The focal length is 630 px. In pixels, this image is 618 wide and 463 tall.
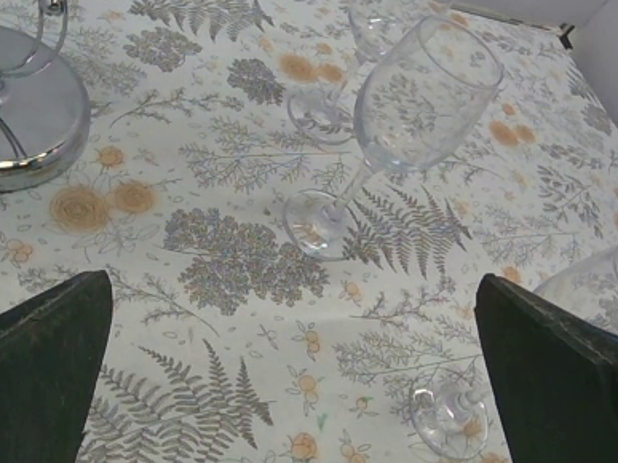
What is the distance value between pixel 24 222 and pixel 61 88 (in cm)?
11.2

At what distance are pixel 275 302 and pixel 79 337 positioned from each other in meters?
0.333

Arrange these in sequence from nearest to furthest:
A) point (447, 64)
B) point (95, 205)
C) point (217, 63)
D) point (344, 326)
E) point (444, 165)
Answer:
point (447, 64)
point (95, 205)
point (344, 326)
point (217, 63)
point (444, 165)

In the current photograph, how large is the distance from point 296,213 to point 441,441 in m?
0.206

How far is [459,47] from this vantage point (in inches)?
15.87

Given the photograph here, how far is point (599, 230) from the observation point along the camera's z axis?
2.301 ft

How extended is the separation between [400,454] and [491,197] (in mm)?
311

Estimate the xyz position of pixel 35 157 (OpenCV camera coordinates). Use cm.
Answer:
(-18.4, -5.0, 41.8)

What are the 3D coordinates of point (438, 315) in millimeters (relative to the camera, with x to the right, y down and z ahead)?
(107, 69, 524)

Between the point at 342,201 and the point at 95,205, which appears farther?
the point at 342,201

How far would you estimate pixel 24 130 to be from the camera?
42.4cm

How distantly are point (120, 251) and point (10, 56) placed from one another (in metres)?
0.168

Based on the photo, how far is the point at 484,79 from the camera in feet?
1.305

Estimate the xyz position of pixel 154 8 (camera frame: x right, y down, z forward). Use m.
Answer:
(-0.147, -0.212, 0.586)

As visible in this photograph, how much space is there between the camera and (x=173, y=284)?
43.2 cm

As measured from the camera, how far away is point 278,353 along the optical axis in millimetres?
438

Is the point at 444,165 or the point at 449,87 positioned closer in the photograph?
the point at 449,87

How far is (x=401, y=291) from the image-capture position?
52.1 centimetres

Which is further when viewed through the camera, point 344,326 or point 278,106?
point 278,106

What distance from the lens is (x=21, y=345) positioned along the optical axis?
0.335 feet

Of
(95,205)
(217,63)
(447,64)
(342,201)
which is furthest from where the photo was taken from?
(217,63)

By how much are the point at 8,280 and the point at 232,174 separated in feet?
0.635

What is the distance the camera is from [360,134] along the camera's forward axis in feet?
1.364
